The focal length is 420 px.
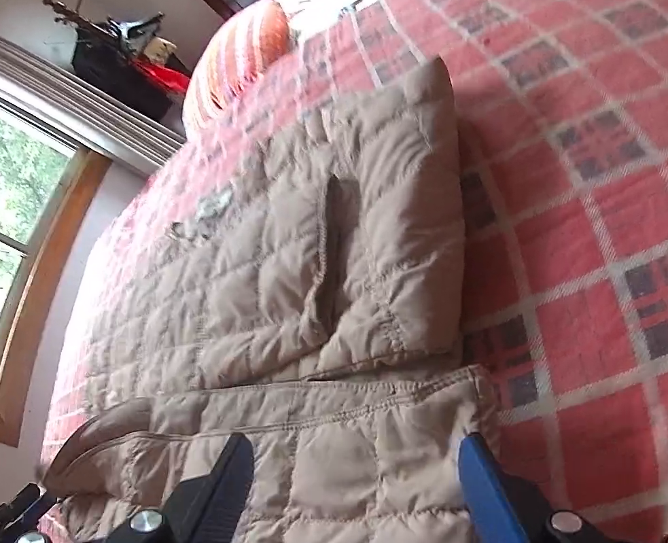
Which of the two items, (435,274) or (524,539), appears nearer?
(524,539)

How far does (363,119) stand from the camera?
276mm

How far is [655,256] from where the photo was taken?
0.15 metres

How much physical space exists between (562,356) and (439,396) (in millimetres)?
61

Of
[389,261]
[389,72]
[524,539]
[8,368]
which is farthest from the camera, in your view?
[8,368]

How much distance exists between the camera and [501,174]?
23.1cm

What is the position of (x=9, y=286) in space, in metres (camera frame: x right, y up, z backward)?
(-1.384, 0.004, -1.384)

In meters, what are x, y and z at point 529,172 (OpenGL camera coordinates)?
(0.111, 0.061, -0.218)

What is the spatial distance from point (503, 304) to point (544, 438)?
0.07 m

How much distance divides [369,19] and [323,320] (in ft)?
1.52

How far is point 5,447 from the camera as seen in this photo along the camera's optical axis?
1072 mm

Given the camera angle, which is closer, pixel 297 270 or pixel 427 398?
pixel 427 398

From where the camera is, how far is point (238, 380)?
265 mm

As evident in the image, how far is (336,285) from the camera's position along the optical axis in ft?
0.80

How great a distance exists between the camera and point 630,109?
19.2 centimetres

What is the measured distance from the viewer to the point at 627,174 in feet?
0.57

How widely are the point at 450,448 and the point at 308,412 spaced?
0.284ft

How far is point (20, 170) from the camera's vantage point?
158.9 cm

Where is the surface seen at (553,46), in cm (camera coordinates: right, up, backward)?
(16.5, 18.5, -26.1)

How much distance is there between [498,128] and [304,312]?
0.17m

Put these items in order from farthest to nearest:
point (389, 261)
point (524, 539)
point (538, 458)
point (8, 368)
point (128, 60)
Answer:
point (128, 60)
point (8, 368)
point (389, 261)
point (538, 458)
point (524, 539)

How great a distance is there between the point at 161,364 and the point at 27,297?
1513 millimetres

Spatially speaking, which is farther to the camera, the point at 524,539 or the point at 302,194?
the point at 302,194
